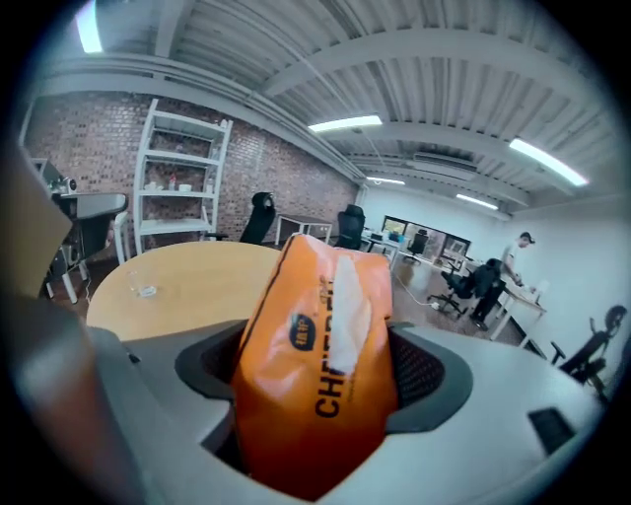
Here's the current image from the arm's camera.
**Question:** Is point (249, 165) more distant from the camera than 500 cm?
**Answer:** no

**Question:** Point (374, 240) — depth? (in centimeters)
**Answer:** approx. 233.8 cm

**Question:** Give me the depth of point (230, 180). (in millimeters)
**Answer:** approx. 2188 mm

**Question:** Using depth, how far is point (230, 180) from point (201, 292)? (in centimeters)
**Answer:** approx. 242.5 cm

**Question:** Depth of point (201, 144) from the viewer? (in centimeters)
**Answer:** approx. 159.7 cm

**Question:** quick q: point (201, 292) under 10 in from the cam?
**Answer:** no

